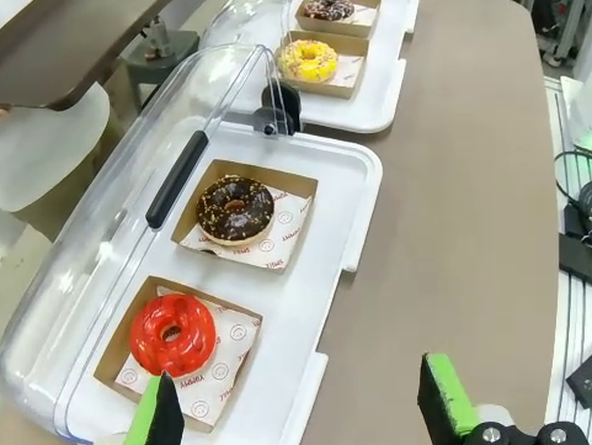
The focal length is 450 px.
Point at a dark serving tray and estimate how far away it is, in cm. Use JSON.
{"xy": [64, 41], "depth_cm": 54.3}
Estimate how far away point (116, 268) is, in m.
0.32
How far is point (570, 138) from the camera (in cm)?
74.5
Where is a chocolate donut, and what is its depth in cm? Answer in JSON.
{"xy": [236, 206], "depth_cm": 52.9}
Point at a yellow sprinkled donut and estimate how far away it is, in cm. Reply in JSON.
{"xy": [304, 59], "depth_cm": 66.8}
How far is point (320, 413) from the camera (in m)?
0.42
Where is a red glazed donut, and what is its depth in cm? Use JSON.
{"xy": [181, 354], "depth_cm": 43.1}
